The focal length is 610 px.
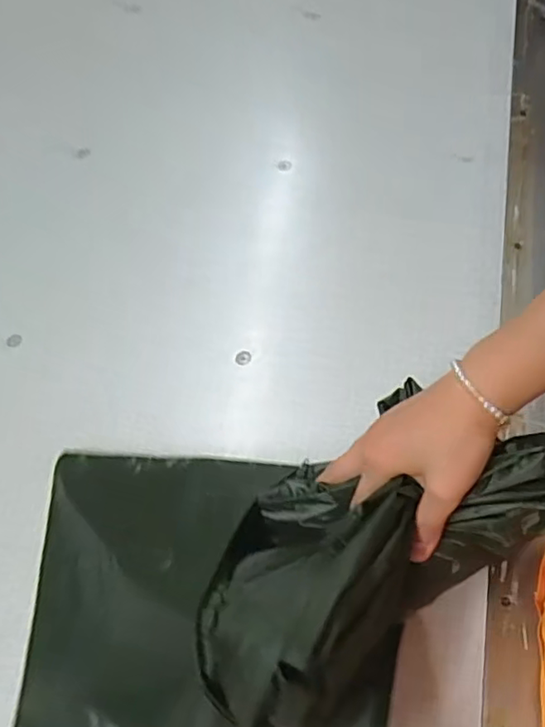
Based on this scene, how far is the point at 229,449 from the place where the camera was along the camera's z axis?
21.77 inches

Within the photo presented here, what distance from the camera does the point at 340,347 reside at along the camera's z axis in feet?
1.946

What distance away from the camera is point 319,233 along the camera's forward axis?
676 mm

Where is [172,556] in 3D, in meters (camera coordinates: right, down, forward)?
(-0.066, 0.136, 0.421)

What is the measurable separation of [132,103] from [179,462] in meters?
0.447

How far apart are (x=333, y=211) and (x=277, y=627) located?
1.572 feet

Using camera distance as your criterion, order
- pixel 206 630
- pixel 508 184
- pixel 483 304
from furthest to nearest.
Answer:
pixel 508 184 > pixel 483 304 > pixel 206 630

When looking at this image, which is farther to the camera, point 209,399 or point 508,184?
point 508,184

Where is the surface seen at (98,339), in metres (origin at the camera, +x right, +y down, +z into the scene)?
(-0.155, -0.010, 0.637)

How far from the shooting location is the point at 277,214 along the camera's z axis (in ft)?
2.297

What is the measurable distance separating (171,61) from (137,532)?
598 millimetres

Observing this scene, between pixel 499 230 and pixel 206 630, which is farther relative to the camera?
pixel 499 230

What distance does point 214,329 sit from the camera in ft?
2.050

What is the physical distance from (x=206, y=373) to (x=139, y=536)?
0.190 m

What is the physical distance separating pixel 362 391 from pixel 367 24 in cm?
47.4

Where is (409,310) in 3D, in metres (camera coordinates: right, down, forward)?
(0.136, -0.044, 0.599)

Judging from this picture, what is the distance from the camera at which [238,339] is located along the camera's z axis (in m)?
0.611

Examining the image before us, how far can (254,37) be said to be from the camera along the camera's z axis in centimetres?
83.6

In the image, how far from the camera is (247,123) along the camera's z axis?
30.25 inches

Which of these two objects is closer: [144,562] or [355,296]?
[144,562]

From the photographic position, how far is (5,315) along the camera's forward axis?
0.663m

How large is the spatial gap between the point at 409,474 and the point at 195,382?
285mm

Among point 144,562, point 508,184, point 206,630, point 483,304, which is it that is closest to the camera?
point 206,630
